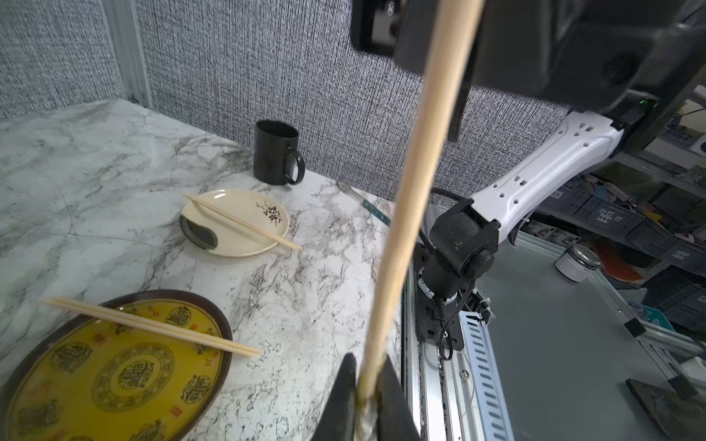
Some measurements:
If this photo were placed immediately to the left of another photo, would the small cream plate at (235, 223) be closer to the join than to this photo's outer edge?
no
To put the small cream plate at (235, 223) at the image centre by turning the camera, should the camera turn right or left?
left
